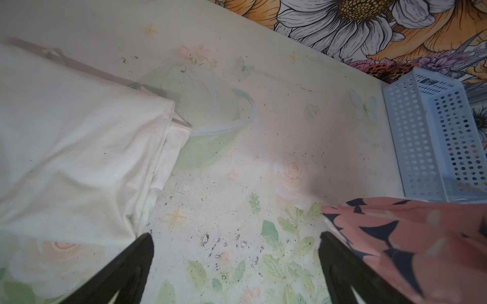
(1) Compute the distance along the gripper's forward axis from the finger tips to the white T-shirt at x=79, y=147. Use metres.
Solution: Counting only the direction the gripper points, the white T-shirt at x=79, y=147 is ahead of the jaw tips by 0.154 m.
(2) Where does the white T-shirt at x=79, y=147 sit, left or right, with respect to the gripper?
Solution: Horizontally, the white T-shirt at x=79, y=147 is offset from the gripper to the left.
